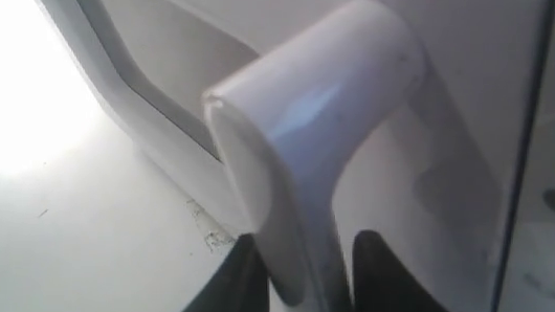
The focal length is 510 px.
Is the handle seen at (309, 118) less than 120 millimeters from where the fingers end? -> Yes
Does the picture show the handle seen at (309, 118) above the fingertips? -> Yes
